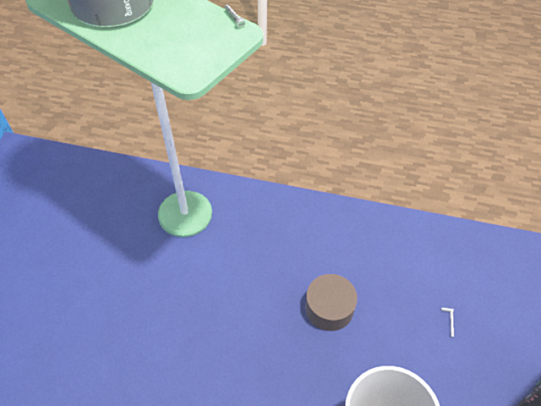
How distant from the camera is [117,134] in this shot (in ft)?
5.412

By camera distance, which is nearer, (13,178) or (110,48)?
(110,48)

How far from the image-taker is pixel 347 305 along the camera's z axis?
577 millimetres

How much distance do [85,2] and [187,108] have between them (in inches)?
51.64

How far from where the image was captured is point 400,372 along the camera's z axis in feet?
1.582

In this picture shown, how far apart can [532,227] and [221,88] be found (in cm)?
98.4

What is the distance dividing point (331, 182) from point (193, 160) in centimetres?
39.6

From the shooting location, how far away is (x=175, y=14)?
442 mm

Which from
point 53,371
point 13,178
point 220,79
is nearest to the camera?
point 220,79

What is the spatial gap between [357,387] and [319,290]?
0.127m

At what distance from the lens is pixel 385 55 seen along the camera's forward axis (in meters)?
1.849

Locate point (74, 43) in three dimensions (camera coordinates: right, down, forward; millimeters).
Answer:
(-656, -534, 1881)

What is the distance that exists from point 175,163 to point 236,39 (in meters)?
0.198

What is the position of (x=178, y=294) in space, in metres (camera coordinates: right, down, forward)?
(-0.101, 0.101, 0.616)

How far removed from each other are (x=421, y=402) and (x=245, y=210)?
0.300 m

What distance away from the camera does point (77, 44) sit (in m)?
1.878

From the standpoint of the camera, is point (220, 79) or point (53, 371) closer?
point (220, 79)

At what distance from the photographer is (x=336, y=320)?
1.869 feet

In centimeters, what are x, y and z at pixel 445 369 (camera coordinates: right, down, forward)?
(17.8, 16.8, 56.9)

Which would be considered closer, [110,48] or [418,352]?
[110,48]

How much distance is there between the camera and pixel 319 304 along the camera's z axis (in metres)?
0.577

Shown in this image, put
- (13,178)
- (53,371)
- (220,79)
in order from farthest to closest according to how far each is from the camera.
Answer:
(13,178) → (53,371) → (220,79)

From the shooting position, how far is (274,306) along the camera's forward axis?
23.93 inches
